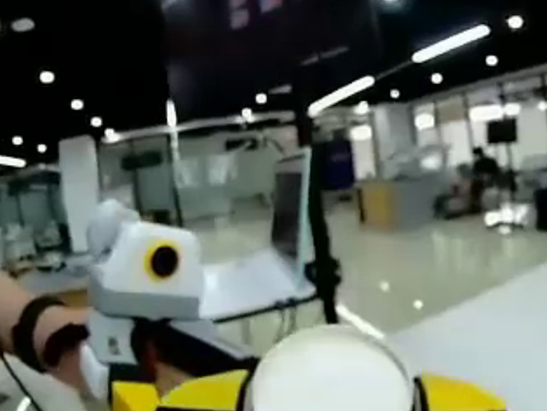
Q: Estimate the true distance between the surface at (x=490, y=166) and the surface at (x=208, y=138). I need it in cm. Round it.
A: Going straight from the surface at (x=490, y=166) to the surface at (x=208, y=138) covers 466 cm.
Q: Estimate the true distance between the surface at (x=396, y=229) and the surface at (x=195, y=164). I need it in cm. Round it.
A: Going straight from the surface at (x=396, y=229) to the surface at (x=195, y=164) covers 353 cm.
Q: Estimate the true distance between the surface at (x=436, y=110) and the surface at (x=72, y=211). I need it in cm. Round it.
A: Going straight from the surface at (x=436, y=110) to the surface at (x=72, y=211) covers 635 cm.
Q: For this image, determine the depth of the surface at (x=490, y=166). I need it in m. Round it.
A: The surface at (x=490, y=166) appears at a camera distance of 4.88 m.
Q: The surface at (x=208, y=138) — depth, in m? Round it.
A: In camera coordinates, the surface at (x=208, y=138) has a depth of 6.33 m.
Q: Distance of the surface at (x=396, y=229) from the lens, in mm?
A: The distance from the camera to the surface at (x=396, y=229) is 5317 mm.
